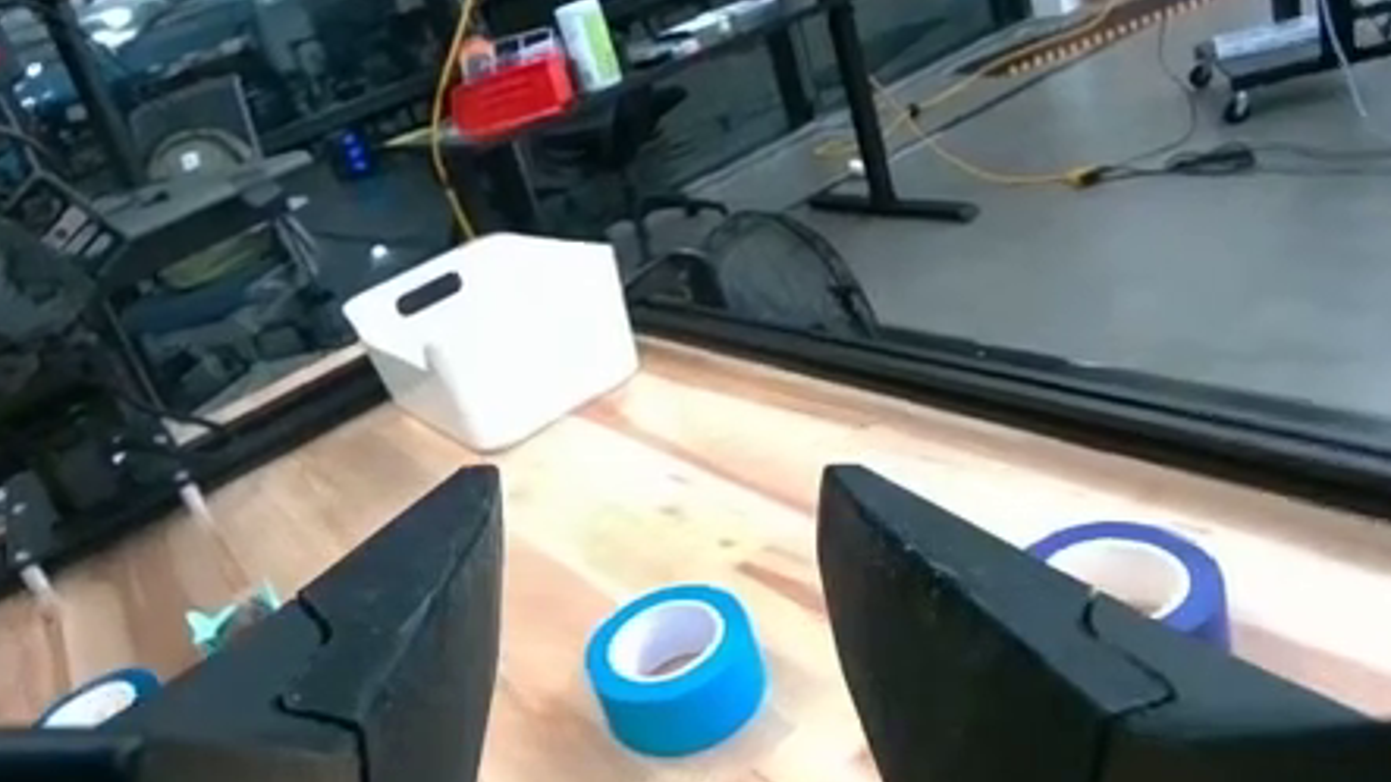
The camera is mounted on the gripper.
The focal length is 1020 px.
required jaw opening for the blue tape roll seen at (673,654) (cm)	5.7
